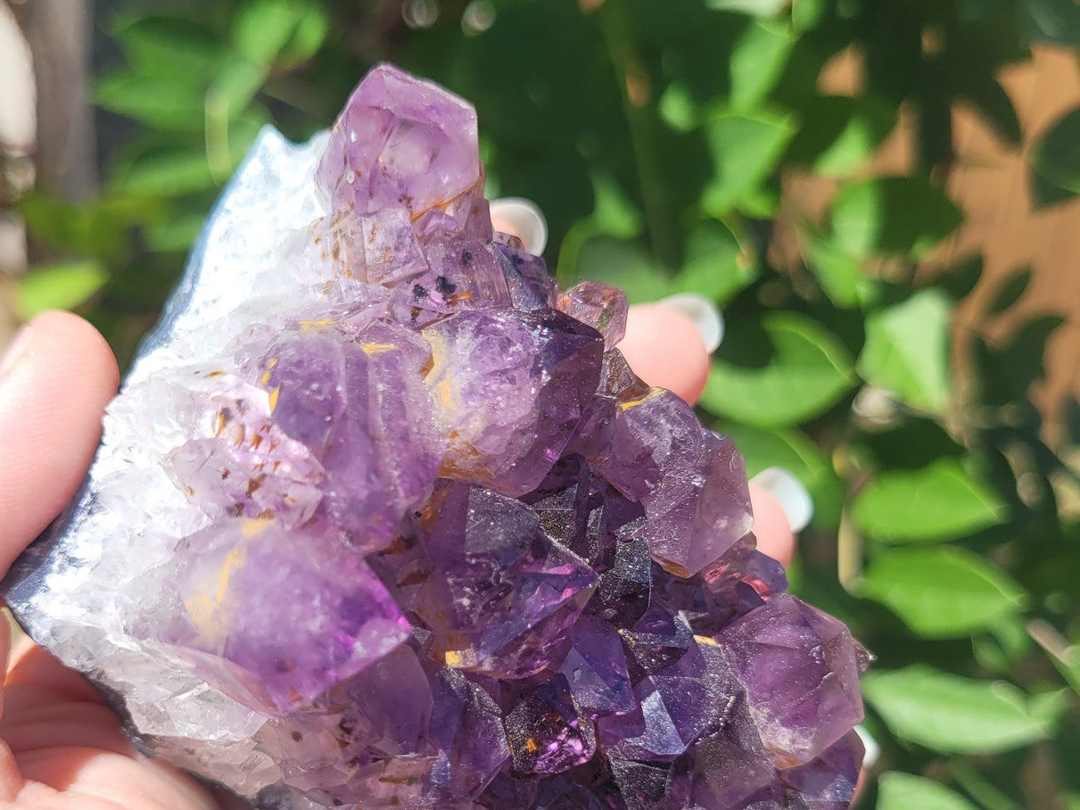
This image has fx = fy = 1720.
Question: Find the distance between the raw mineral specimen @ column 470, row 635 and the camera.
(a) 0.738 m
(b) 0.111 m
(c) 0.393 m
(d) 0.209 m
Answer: d

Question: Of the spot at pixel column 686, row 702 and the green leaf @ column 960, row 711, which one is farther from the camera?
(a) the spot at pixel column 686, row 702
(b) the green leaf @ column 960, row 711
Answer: b

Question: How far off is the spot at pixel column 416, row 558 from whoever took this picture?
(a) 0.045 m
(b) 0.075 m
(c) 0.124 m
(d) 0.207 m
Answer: d

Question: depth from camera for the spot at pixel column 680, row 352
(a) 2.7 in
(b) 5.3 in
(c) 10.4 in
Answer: c

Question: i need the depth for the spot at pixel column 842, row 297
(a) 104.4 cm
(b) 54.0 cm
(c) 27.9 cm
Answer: c

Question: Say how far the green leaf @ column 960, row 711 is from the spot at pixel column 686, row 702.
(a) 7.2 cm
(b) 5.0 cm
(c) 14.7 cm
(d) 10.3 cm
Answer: a

